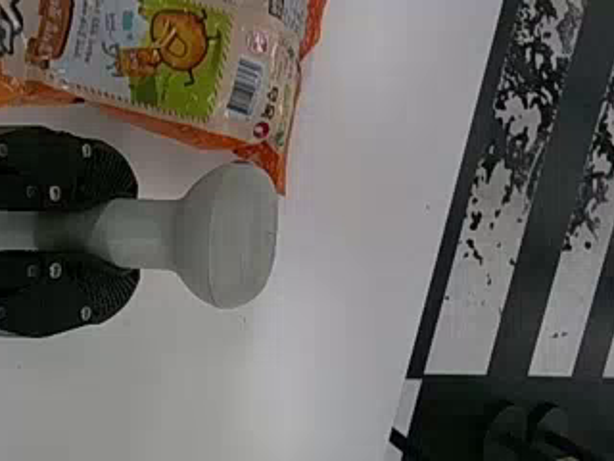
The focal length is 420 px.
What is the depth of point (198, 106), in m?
0.248
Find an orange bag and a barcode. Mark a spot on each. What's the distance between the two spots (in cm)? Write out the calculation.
Orange bag: at (183, 64), depth ≈ 24.0 cm
Barcode: at (250, 70), depth ≈ 25.2 cm
Gap across the image ≈ 3.8 cm
Depth gap = 25.2 - 24.0 = 1.2 cm
Total distance = √(gap across the image² + depth gap²) = √(3.8² + 1.2²) = 4.0 cm
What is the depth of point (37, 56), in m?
0.222
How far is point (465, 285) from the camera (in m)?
1.645
